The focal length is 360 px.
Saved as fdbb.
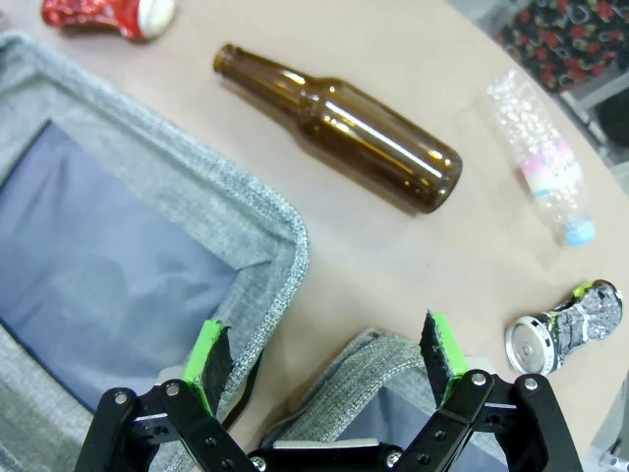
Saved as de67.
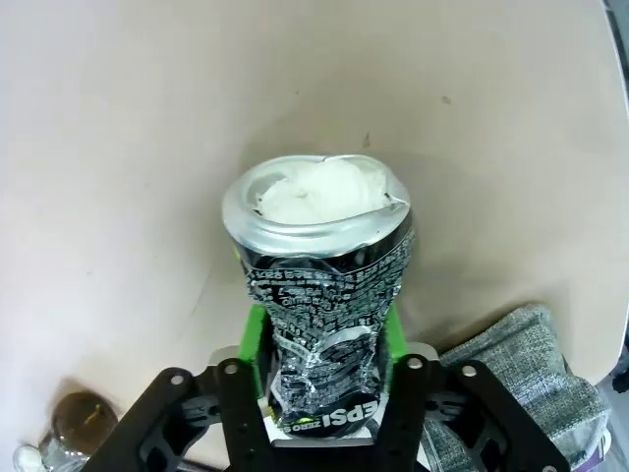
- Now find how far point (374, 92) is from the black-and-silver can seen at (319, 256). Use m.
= 0.063
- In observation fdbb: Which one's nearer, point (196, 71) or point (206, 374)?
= point (206, 374)
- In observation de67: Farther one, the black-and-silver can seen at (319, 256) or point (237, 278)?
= point (237, 278)
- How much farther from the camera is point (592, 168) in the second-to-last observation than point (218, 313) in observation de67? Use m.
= 0.153
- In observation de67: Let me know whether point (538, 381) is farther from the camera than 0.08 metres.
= yes
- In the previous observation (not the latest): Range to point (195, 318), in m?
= 0.241
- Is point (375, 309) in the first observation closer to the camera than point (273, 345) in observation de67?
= no
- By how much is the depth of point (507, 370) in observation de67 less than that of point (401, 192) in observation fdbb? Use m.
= 0.078
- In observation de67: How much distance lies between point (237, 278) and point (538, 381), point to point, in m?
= 0.165
